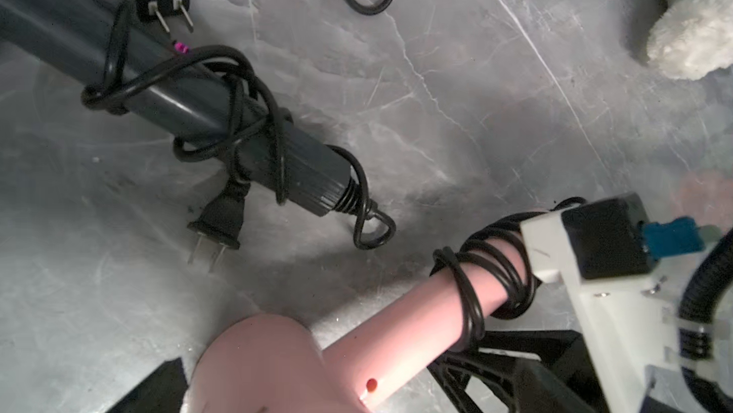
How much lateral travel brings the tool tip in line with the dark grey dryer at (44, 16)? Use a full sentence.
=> The horizontal offset in the image from the tool tip to the dark grey dryer at (44, 16) is 0.116 metres to the left.
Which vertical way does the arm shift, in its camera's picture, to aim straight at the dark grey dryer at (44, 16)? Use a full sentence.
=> From the wrist cam's viewpoint, getting the tool on the dark grey dryer at (44, 16) means going up.
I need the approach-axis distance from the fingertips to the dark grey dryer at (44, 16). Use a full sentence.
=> The axial distance from the jaws to the dark grey dryer at (44, 16) is 0.077 metres.
